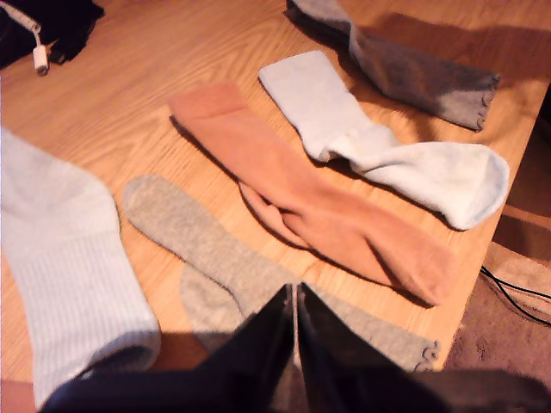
<question>Distance of point (405, 102) from the lens?</question>
<answer>about 0.370 metres</answer>
<question>In three-dimensional space, how far apart are the grey frilly sock at (199, 245) and point (170, 132)?</question>
<answer>about 0.119 metres</answer>
<question>At what distance from the camera does point (539, 144) appear?</question>
<answer>about 1.452 metres</answer>
<question>What distance is the grey frilly sock at (199, 245) from the camera at?</question>
<answer>about 0.265 metres</answer>
<question>Point (407, 177) — depth?</question>
<answer>about 0.298 metres</answer>
<question>For my depth test, please say which of point (170, 132) and point (201, 34) is the farther object.</question>
<answer>point (201, 34)</answer>
<question>How far away from the viewer does point (77, 23) sit?</question>
<answer>about 0.396 metres</answer>
